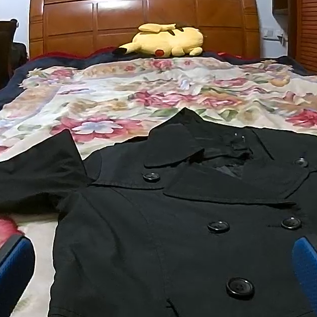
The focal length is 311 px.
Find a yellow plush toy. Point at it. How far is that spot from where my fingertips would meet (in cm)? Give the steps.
Where the fingertips would meet: at (160, 232), depth ≈ 13.1 cm
Yellow plush toy: at (166, 41), depth ≈ 161.4 cm
Forward = object depth − fingertip depth = 161.4 − 13.1 = 148.3 cm
Right of the fingertips ≈ 2.6 cm
Down from the fingertips ≈ -63.4 cm
Total distance = √(forward² + right² + down²) = √(148.3² + 2.6² + (-63.4)²) = 161.3 cm
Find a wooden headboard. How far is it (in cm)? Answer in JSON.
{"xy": [146, 11], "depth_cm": 175.1}
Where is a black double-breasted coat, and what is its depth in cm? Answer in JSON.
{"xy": [170, 242], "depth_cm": 29.8}
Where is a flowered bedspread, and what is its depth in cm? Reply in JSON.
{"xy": [120, 101], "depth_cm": 92.9}
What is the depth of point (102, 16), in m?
1.732
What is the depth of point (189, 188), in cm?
40.3
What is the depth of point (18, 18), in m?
1.744
